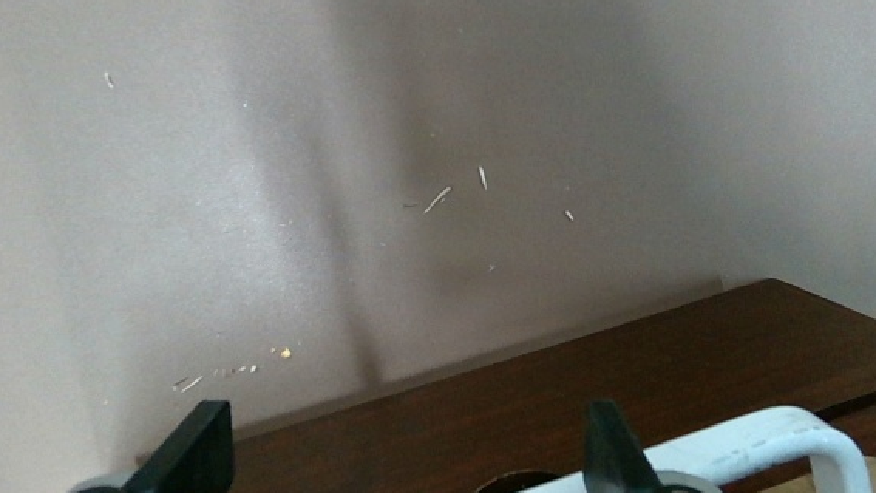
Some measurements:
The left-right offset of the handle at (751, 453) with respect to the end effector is 87mm right.
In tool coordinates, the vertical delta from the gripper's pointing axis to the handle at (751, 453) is 3mm down.
